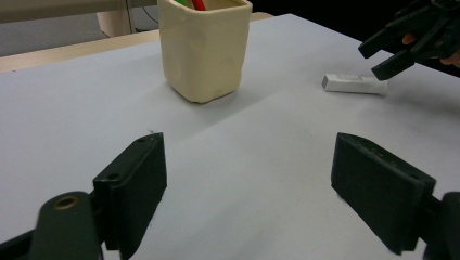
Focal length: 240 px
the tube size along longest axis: 9.2 cm
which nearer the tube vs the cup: the cup
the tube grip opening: 2.6 cm
